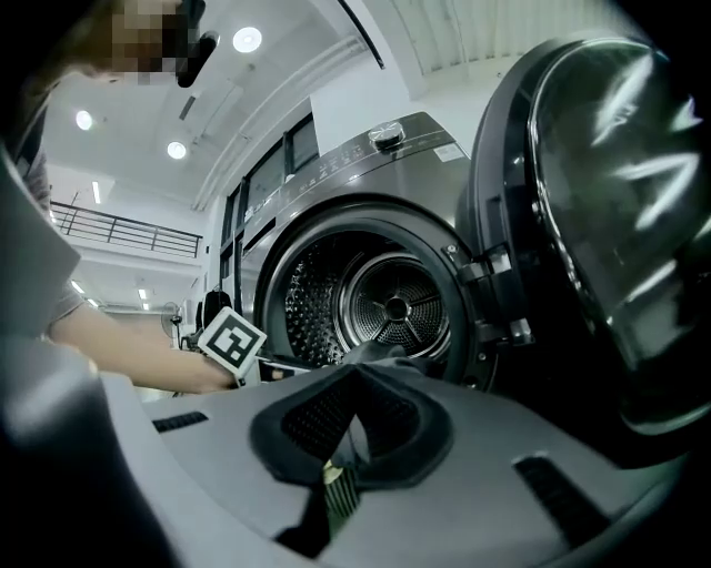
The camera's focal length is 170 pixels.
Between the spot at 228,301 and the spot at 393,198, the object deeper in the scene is the spot at 228,301.
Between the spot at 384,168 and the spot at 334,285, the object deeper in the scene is the spot at 334,285.
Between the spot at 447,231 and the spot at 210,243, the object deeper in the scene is the spot at 210,243.
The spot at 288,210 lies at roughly 33 cm from the camera.
